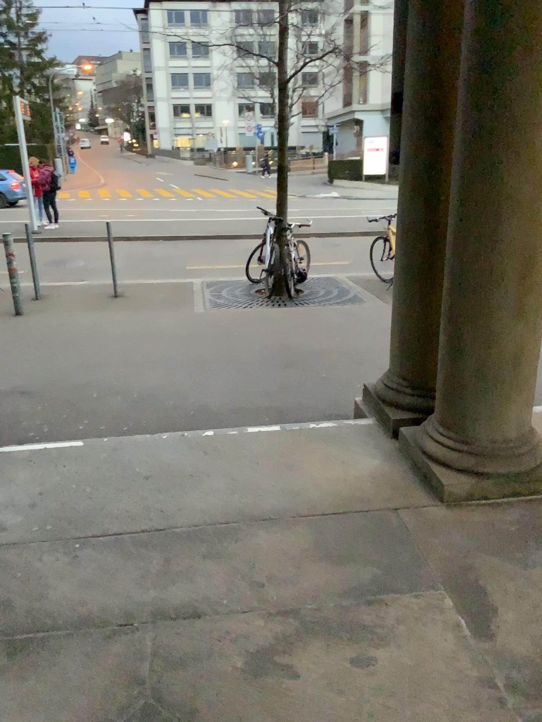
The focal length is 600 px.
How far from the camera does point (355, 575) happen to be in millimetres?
2143

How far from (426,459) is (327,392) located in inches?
69.6

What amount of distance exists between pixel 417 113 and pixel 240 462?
1916 millimetres

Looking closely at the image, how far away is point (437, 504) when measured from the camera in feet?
8.44

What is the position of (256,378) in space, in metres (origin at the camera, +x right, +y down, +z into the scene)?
(-0.10, 0.19, 4.65)

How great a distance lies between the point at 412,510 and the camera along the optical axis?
2.54m

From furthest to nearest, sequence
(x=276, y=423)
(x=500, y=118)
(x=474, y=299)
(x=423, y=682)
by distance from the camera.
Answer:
(x=276, y=423)
(x=474, y=299)
(x=500, y=118)
(x=423, y=682)

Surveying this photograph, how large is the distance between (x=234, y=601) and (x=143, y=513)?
2.25 ft

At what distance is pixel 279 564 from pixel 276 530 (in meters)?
0.22

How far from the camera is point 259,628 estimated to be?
1.90m

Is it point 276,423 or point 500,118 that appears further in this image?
point 276,423

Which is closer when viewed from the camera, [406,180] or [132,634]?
[132,634]

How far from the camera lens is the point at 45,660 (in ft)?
5.90

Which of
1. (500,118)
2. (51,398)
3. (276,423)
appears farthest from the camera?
(51,398)

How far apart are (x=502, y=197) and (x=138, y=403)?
2808 millimetres

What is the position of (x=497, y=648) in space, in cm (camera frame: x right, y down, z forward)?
(69, 89, 181)

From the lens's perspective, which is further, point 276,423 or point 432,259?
point 276,423

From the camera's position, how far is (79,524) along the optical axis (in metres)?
2.47

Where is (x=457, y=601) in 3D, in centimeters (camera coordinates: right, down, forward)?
(63, 83, 200)

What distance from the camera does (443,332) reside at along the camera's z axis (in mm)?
2600

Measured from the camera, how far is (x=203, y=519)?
2504 millimetres

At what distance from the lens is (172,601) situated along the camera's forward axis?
2.03 meters

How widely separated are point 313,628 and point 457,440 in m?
1.16
